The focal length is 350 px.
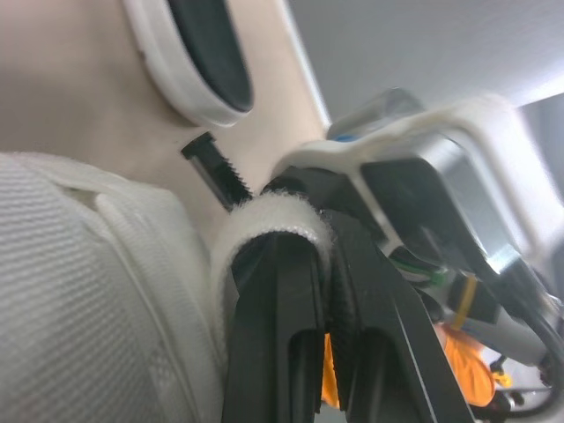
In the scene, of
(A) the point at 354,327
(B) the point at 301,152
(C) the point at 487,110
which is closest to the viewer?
(A) the point at 354,327

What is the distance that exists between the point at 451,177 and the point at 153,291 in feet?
0.244

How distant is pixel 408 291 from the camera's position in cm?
6.6

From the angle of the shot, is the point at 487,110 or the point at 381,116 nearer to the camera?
the point at 487,110

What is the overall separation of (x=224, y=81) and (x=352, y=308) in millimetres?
170

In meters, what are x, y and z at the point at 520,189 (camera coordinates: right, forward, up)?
(0.059, 0.086, 0.005)

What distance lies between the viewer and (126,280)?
66mm

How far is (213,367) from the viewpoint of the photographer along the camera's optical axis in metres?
0.072

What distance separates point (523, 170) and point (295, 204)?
0.190 feet

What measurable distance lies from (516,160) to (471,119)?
0.016 m

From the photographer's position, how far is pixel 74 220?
0.063 m

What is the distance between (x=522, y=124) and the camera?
0.085 m

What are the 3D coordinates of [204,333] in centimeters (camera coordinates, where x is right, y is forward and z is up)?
(-1.7, 7.3, -2.6)

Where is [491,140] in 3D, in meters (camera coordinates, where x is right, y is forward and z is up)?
(0.051, 0.085, 0.017)

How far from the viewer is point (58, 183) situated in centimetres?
6.8

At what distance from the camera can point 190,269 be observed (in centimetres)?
7.9

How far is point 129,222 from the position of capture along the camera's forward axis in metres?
0.073

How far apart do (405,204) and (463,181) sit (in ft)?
0.063

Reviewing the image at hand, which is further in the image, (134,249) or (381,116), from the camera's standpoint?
(381,116)

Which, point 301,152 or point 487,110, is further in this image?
point 301,152

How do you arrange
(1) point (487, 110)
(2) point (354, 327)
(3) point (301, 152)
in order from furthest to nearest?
(3) point (301, 152) > (1) point (487, 110) > (2) point (354, 327)

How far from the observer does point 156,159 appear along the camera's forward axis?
6.68 inches
